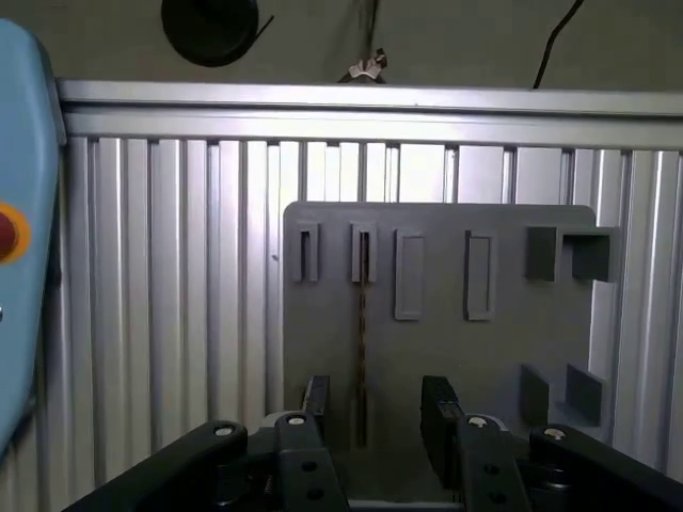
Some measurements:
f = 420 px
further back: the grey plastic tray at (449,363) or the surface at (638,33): surface at (638,33)
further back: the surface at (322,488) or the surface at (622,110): surface at (622,110)
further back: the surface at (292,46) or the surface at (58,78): surface at (292,46)
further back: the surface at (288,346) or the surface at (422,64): surface at (422,64)
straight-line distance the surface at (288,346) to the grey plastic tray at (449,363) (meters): 0.108
